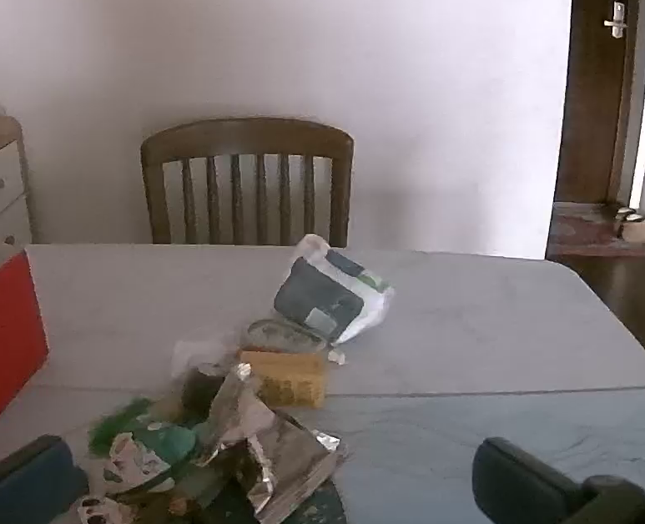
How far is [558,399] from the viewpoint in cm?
48.4

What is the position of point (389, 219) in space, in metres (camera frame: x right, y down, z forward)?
(0.157, -0.099, 1.455)

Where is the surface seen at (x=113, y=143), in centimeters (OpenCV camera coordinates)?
(-47.0, -27.4, 133.8)

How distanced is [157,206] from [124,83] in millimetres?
293

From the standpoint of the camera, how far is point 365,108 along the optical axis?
4.407ft

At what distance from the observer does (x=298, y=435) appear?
0.411 m

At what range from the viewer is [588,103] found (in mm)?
2913

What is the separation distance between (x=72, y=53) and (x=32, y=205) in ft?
1.257

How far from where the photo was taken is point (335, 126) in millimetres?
1359

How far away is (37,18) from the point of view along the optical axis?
47.49 inches

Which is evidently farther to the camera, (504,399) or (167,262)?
(167,262)

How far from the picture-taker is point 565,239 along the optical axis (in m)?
2.692

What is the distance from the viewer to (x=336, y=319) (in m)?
0.546

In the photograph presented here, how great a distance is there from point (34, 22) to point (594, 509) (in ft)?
4.716

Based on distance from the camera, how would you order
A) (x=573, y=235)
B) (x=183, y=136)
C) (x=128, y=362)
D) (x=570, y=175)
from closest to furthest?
(x=128, y=362) → (x=183, y=136) → (x=573, y=235) → (x=570, y=175)

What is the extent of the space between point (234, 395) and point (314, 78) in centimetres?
102.1

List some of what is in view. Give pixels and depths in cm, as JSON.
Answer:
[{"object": "yellow block", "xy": [284, 375], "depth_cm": 46.3}]

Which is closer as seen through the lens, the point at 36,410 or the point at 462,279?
the point at 36,410
